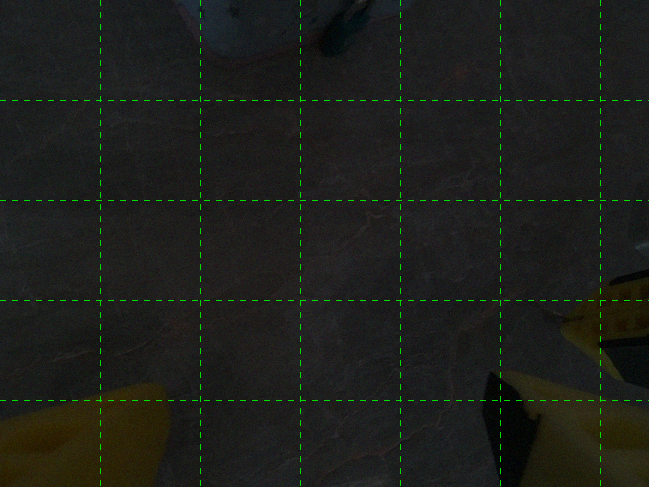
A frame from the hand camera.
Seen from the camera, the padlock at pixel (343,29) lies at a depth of 23.1 cm.
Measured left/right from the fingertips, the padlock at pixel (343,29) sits 1.0 cm to the right.
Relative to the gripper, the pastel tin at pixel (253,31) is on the left.
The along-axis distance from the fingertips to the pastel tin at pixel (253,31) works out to 15.3 cm.
